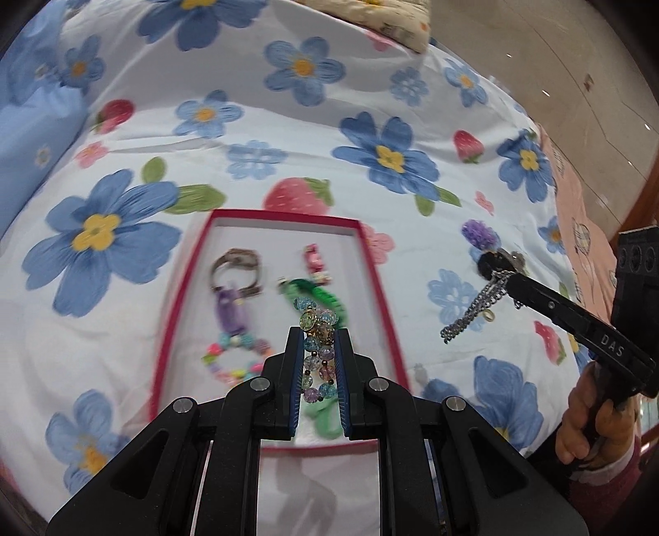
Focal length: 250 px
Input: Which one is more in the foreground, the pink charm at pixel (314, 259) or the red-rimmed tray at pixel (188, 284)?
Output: the red-rimmed tray
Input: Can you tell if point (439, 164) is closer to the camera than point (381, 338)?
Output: no
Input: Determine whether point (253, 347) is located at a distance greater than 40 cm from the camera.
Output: no
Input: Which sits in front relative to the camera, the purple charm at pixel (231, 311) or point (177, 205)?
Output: the purple charm at pixel (231, 311)
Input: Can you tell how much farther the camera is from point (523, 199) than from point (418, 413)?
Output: approximately 51.8 cm
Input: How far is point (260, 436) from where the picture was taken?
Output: approximately 6.6 cm
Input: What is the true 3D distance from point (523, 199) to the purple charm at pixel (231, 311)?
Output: approximately 85.5 cm
